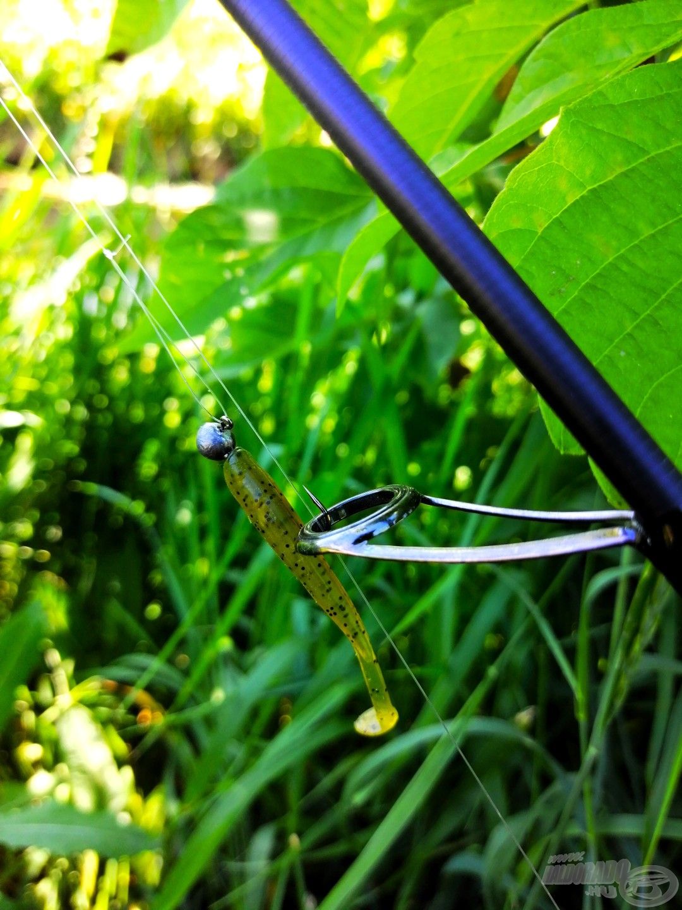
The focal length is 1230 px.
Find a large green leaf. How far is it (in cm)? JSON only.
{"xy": [257, 234], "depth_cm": 34.7}
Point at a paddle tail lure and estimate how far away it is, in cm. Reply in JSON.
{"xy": [303, 567], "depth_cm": 21.8}
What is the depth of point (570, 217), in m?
0.200
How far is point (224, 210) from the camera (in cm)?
33.8
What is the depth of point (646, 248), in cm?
20.1
